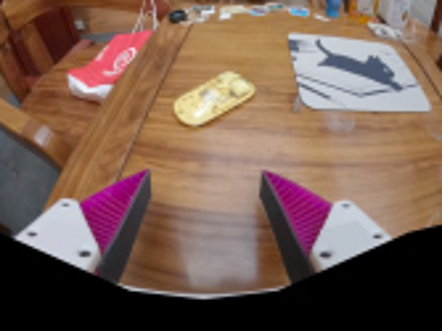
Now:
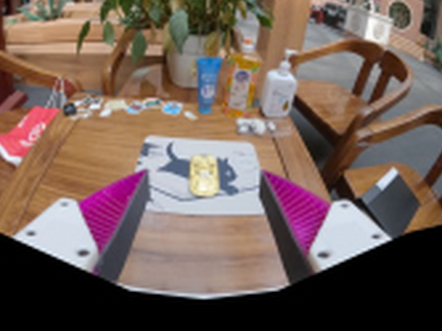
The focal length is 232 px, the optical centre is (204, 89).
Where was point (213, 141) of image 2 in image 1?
[356, 40]
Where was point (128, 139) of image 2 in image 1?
[266, 37]
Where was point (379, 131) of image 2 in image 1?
out of view
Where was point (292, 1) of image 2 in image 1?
out of view
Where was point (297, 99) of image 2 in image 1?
hidden
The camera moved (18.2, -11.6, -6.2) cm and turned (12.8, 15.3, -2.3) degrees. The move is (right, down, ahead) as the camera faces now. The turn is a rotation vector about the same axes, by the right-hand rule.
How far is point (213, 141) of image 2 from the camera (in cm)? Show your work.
In image 1: (356, 40)
Lens distortion: too large to triangulate
Depth ≈ 54.4 cm
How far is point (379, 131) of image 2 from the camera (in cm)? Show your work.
In image 1: out of view, so can't triangulate
Depth ≈ 62.1 cm
